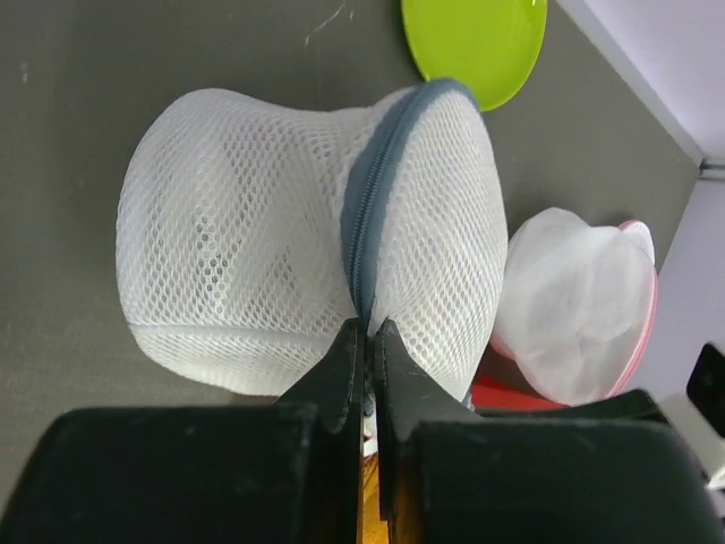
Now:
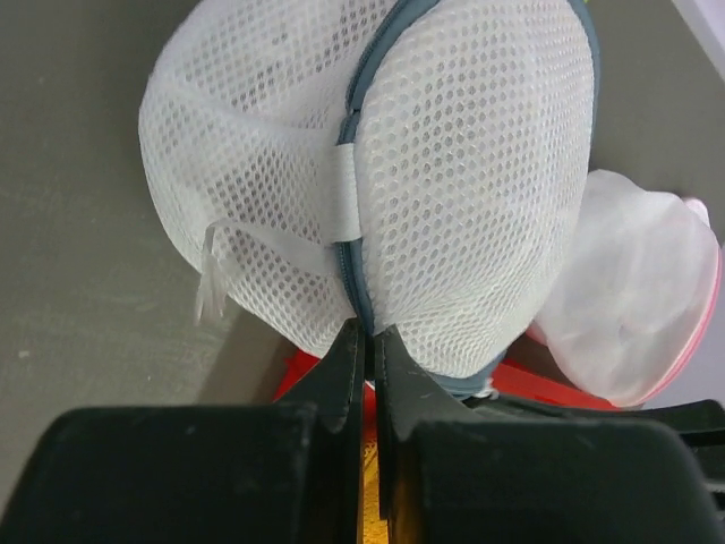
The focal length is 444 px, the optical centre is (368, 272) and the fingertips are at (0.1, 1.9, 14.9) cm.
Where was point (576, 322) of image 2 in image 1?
[540, 341]
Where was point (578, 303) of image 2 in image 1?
[541, 324]
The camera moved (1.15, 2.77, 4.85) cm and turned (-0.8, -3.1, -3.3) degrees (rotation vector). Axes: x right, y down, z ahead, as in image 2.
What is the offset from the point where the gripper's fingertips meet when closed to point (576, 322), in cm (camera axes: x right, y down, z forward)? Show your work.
In image 1: (540, 341)
Lens distortion: small
Without the rotation = (540, 341) rotated by (0.8, 3.1, 3.3) degrees = (564, 347)
Disparity in y = 347 − 322 = 25 px
Pixels from centre = 347 − 272 = 75 px
Depth = (focal length × move down − pixels from centre × move ahead) / disparity = (444 × 2.77 − 75 × 4.85) / 25 = (1229.88 − 363.75) / 25 = 866.13 / 25 = 34.6 cm
Right of the camera = (x − centre x) × depth / focal length = (576 − 368) × 34.6 / 444 = 16.2 cm
Down from the camera = (y − centre y) × depth / focal length = (322 − 272) × 34.6 / 444 = 3.9 cm
From the fingertips = (right, down, depth) − fingertips = (16.2, 3.9, 34.6) − (0.1, 1.9, 14.9) = (16.1, 2.0, 19.7) cm
Between the fingers? no
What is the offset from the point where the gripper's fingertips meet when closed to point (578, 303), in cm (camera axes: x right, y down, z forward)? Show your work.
In image 1: (541, 324)
Lens distortion: small
Without the rotation = (541, 324) rotated by (0.8, 3.1, 3.3) degrees = (566, 330)
Disparity in y = 330 − 303 = 27 px
Pixels from centre = 330 − 272 = 58 px
Depth = (focal length × move down − pixels from centre × move ahead) / disparity = (444 × 2.77 − 58 × 4.85) / 27 = (1229.88 − 281.3) / 27 = 948.58 / 27 = 35.1 cm
Right of the camera = (x − centre x) × depth / focal length = (578 − 368) × 35.1 / 444 = 16.6 cm
Down from the camera = (y − centre y) × depth / focal length = (303 − 272) × 35.1 / 444 = 2.5 cm
From the fingertips = (right, down, depth) − fingertips = (16.6, 2.5, 35.1) − (0.1, 1.9, 14.9) = (16.5, 0.6, 20.2) cm
Between the fingers? no
